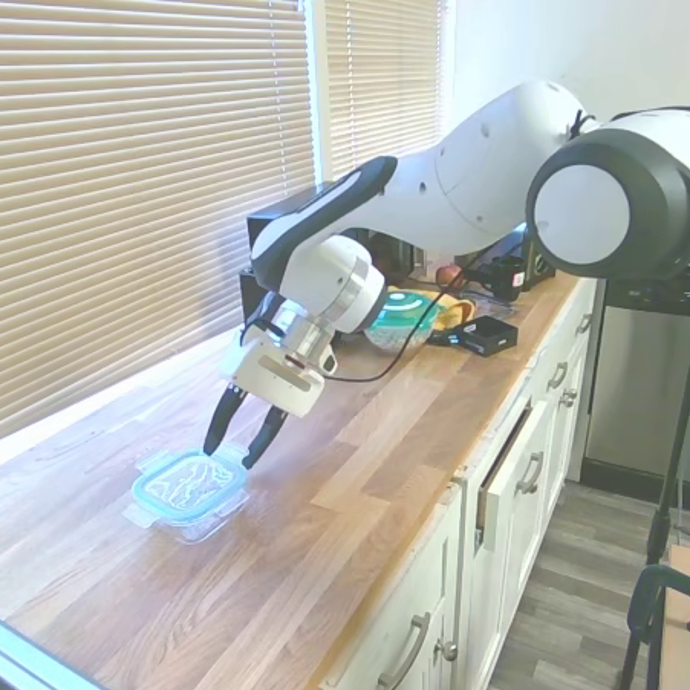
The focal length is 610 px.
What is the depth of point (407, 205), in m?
0.581
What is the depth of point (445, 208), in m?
0.558
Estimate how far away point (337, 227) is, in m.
0.645
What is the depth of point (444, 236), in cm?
58.2
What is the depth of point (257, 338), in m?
0.780
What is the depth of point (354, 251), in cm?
80.8
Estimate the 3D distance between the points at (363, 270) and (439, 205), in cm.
20.2
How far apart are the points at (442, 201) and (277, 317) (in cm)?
34.4
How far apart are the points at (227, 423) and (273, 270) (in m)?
0.221
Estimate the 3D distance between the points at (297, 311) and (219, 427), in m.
0.189
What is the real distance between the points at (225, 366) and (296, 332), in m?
0.109
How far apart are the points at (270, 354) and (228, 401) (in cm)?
8.4
